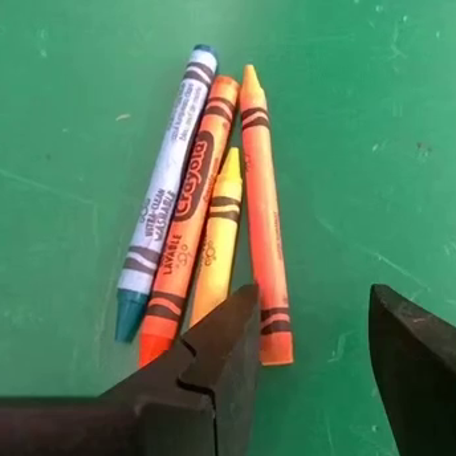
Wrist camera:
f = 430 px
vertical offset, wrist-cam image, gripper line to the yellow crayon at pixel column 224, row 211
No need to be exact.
2 cm up.
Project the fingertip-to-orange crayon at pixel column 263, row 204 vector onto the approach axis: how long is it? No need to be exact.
2 cm.
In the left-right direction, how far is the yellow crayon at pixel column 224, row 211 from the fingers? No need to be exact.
3 cm to the left.
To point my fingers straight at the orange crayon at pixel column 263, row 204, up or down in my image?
Up.
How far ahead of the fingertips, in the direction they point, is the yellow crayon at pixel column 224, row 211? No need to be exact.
2 cm.
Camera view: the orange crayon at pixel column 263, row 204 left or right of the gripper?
Left.
